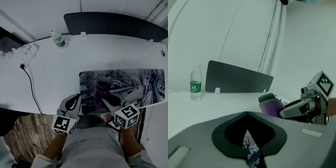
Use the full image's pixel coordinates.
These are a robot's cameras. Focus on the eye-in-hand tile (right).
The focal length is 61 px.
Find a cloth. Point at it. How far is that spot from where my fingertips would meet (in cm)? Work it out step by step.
Where the fingertips would meet: pixel (250, 111), depth ≈ 11.0 cm
Cloth: pixel (270, 106), depth ≈ 15.7 cm
Forward = object depth − fingertip depth = 15.7 − 11.0 = 4.7 cm
Right of the fingertips ≈ 5.8 cm
Down from the fingertips ≈ 1.0 cm
Distance = √(forward² + right² + down²) = √(4.7² + 5.8² + 1.0²) = 7.5 cm
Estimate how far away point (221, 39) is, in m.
0.45
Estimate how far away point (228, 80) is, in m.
0.49
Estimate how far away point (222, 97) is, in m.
0.46
